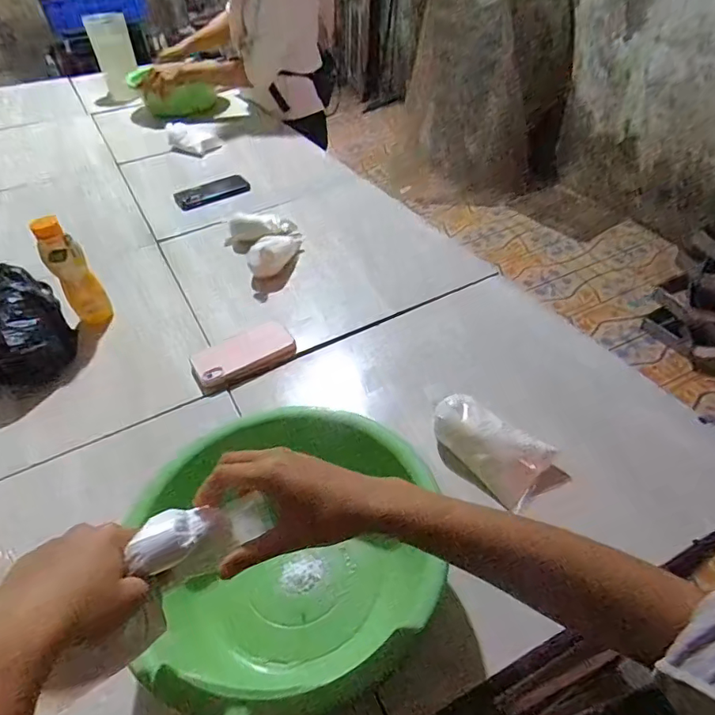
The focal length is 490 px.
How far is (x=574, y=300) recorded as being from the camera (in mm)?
2377

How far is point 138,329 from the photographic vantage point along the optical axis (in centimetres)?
85.0

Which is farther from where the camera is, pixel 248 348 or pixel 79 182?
pixel 79 182

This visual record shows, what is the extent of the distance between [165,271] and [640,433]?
86.0 centimetres

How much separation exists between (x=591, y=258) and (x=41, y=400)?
2.623m

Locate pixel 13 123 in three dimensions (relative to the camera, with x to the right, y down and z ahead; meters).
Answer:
(-1.144, -0.759, 1.717)

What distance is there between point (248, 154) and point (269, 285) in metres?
0.609

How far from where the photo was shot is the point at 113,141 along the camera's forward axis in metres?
1.513

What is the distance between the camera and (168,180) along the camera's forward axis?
1.267m

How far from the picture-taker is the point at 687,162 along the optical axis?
94.65 inches

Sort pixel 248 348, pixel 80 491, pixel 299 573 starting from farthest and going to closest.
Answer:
1. pixel 248 348
2. pixel 80 491
3. pixel 299 573

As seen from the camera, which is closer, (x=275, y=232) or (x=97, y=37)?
(x=275, y=232)

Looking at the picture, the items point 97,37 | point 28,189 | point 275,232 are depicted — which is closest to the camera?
point 275,232

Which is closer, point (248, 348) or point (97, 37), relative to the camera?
point (248, 348)

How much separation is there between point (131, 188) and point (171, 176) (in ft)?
0.333

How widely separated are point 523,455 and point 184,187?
1.055 metres

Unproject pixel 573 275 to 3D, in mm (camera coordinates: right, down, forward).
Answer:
(1022, -370, 2386)

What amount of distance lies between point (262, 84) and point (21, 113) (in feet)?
2.892

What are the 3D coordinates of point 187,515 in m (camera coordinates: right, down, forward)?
(-0.129, 0.121, 0.356)

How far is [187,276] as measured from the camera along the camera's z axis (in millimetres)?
949

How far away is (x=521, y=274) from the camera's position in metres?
2.515

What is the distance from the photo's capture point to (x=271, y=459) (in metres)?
0.342

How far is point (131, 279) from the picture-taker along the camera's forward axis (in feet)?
3.184
